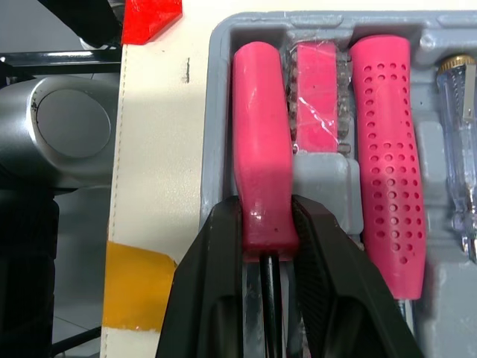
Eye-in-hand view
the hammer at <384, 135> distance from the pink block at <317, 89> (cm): 2.9
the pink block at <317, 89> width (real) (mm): 16
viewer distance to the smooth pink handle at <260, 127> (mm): 100
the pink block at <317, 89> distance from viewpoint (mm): 109
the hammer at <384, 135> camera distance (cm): 10.3
